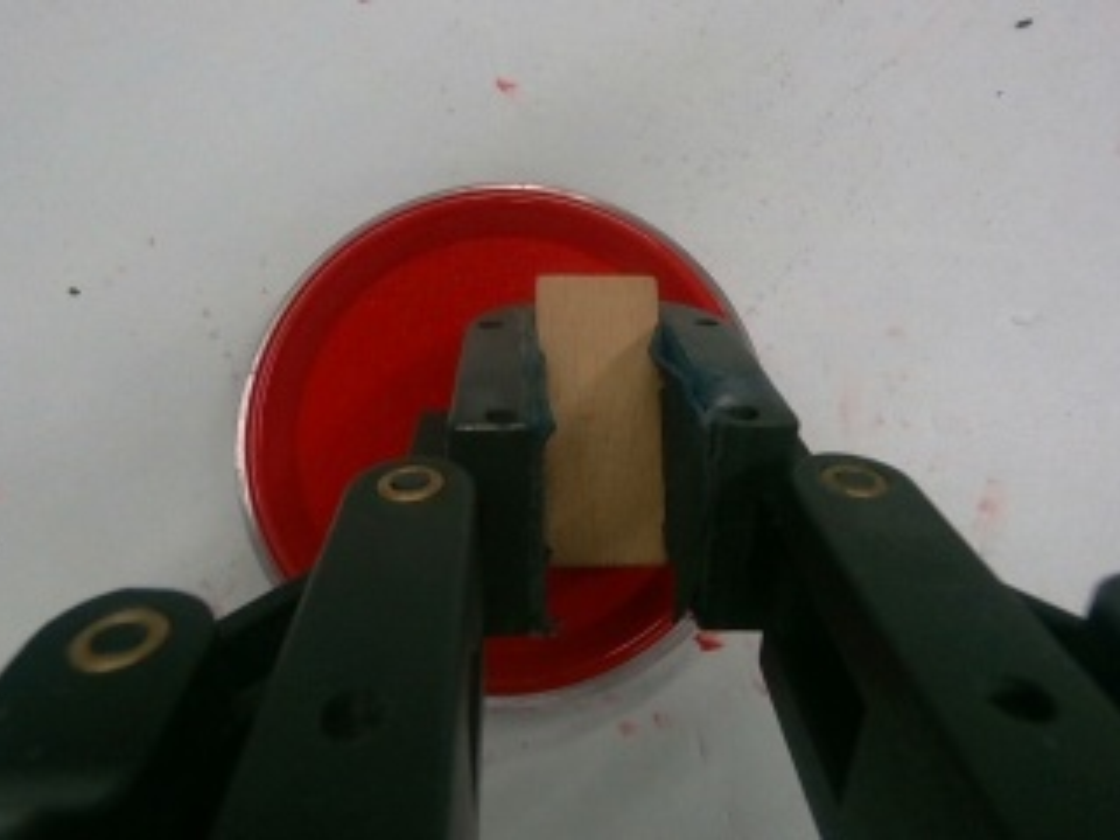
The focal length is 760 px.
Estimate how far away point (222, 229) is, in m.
0.14
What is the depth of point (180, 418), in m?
0.13
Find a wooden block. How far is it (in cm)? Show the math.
Position in the image: (596, 309)
Endpoints: (595, 279), (605, 566)
Apparent size = √((605 − 595)² + (566 − 279)²) = 287 px
True size ≈ 3.8 cm
Distance = focal length × true size / apparent size = 760 × 3.8 / 287 = 10.1 cm
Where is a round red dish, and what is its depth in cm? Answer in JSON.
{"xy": [446, 260], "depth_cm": 12.2}
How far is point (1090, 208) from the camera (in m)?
0.13
